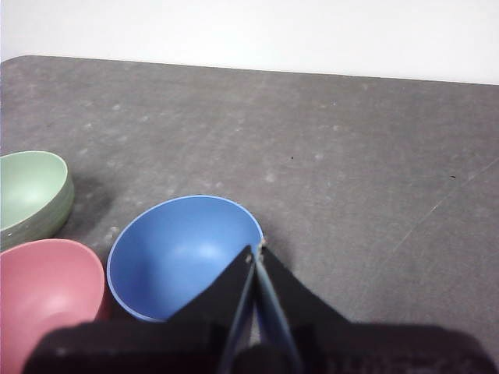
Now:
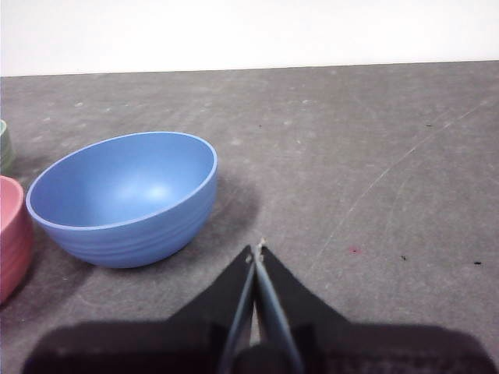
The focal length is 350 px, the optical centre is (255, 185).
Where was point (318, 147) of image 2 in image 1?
[347, 194]
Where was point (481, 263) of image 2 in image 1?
hidden
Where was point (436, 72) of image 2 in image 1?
[468, 99]
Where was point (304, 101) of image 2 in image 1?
[335, 127]
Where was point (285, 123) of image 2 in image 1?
[317, 157]
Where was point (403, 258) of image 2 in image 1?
hidden
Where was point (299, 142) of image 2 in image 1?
[329, 184]
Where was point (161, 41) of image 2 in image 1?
[193, 37]
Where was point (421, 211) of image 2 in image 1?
[436, 286]
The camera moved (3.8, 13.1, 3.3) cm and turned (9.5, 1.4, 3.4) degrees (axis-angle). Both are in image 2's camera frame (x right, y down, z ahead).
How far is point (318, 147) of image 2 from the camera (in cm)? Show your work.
In image 1: (347, 194)
Lens distortion: small
With the camera's turn undone = (347, 194) rotated by (-9.5, -1.4, -3.4) degrees = (341, 247)
Shift in y = 247 - 147 = 100 px
Pixels from centre = 247 - 185 = 62 px
Depth = (focal length * move down - pixels from centre * move ahead) / shift = (350 * 13.1 - 62 * 3.3) / 100 = (4585 - 204.6) / 100 = 4380.4 / 100 = 43.8 cm
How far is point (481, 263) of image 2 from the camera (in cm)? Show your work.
In image 1: hidden, so can't triangulate
Estimated depth ~ 26.5 cm
